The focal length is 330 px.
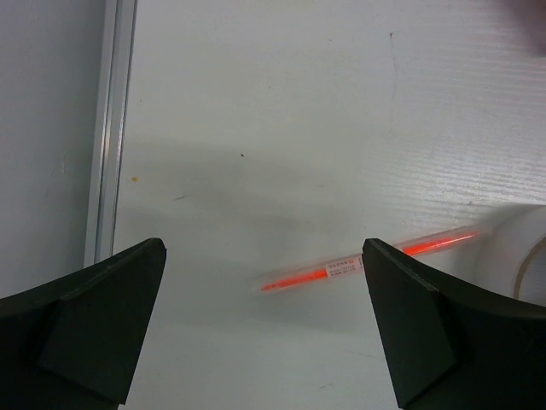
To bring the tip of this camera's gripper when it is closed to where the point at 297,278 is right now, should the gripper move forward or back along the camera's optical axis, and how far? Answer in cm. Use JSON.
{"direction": "forward", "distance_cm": 7.1}

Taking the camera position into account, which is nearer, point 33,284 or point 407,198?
point 407,198

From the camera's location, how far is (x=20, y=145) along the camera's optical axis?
0.871 feet

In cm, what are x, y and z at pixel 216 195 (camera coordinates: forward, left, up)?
(23.1, 4.1, 1.0)

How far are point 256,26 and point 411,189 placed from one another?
0.480 feet

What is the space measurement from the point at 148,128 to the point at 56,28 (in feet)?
0.42

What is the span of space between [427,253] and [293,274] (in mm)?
85

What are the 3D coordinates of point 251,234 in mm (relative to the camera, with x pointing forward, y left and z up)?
(227, 16, -17)

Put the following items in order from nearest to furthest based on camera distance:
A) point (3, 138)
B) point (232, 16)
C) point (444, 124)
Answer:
point (444, 124) → point (232, 16) → point (3, 138)

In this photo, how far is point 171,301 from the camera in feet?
0.79

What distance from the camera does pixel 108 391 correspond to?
0.332 ft

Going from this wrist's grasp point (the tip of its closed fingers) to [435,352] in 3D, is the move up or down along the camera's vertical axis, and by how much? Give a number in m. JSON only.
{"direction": "down", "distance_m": 0.020}

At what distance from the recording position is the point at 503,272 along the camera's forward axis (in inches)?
6.61

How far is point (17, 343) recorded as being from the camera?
66 millimetres

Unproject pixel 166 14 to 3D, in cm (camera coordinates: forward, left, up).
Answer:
(23.1, 7.6, 13.6)

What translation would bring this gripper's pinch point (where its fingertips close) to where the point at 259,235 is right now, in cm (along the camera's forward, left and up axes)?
(7.6, 0.5, -0.1)

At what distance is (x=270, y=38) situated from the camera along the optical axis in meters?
0.22

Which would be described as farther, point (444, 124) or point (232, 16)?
point (232, 16)

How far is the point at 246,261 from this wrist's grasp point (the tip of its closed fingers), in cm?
8.2

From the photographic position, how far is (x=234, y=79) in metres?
0.22

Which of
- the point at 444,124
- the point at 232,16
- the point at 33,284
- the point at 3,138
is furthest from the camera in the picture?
the point at 33,284

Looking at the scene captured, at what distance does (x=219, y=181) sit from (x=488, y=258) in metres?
0.17

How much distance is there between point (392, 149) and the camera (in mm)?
207

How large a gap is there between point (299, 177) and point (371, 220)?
0.05m

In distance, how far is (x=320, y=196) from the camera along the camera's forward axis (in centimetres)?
21.7

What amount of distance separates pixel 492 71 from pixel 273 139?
13.6 centimetres
